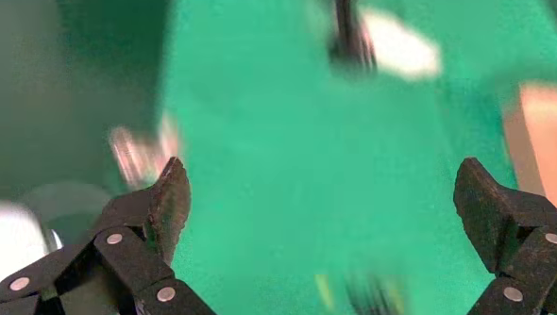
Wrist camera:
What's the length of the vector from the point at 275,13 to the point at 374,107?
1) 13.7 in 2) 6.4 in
2) 6.4 in
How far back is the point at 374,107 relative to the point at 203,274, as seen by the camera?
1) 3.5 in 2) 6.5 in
1) 3.5 in
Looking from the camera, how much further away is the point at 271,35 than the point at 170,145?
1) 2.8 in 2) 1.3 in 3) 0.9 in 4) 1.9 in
1) 2.8 in
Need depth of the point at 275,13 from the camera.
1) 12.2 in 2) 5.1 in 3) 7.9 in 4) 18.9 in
4) 18.9 in
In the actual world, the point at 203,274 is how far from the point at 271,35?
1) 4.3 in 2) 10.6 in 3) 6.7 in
2) 10.6 in
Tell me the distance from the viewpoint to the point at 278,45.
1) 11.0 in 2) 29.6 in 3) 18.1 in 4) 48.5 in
3) 18.1 in
